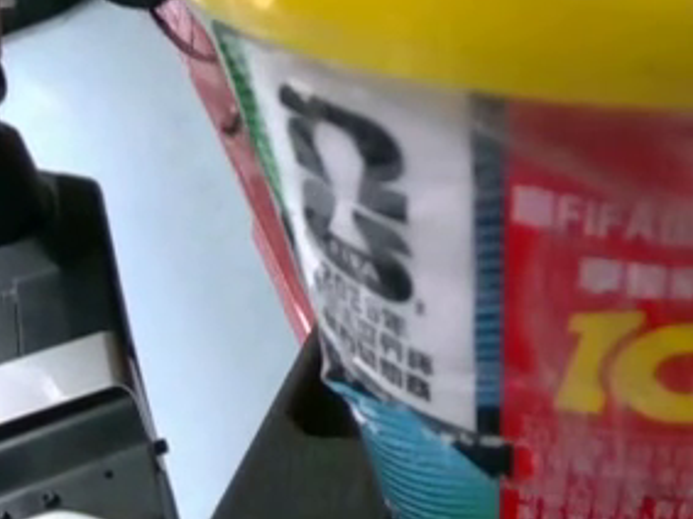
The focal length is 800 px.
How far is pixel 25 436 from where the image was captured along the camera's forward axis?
1.686ft

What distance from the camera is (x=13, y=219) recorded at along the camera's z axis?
61.5 centimetres

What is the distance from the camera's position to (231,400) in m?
1.554

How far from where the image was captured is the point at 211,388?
5.224ft

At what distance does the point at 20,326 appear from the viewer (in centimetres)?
57.2

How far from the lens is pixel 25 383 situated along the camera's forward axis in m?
0.534
